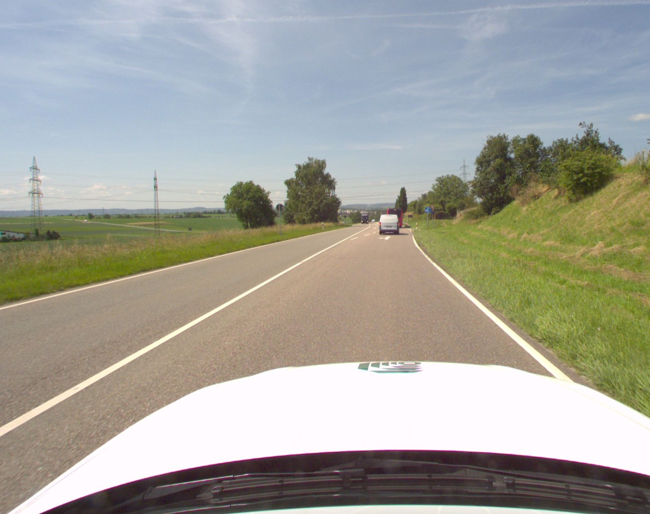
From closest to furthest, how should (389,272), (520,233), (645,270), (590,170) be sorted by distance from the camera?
(645,270) < (389,272) < (590,170) < (520,233)

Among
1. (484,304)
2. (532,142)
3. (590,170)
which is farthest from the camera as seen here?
(532,142)

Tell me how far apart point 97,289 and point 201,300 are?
317cm

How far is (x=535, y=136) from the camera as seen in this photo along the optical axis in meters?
42.9

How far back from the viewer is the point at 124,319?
667 cm

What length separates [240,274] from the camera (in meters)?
11.5

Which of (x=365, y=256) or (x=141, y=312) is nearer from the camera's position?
(x=141, y=312)

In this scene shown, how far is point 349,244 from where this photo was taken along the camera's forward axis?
75.4 feet

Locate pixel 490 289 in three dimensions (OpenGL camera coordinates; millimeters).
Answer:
(3116, -613, -6925)

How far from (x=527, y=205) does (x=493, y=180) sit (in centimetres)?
2747

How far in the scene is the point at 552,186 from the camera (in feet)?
69.5

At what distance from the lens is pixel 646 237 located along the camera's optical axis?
910 centimetres

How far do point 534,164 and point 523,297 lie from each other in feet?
152

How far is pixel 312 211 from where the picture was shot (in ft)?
237

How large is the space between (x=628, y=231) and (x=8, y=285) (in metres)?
15.4

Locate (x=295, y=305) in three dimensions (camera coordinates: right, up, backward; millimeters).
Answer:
(-455, -814, -7077)

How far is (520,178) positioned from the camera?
44971 mm

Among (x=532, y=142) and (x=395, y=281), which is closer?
(x=395, y=281)

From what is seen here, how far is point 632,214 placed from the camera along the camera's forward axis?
10.7 metres

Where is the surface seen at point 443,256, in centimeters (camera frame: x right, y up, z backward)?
(438, 3, -1376)

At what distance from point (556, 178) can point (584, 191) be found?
3192 millimetres

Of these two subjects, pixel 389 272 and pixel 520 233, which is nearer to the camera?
pixel 389 272

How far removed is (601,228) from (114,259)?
16660mm
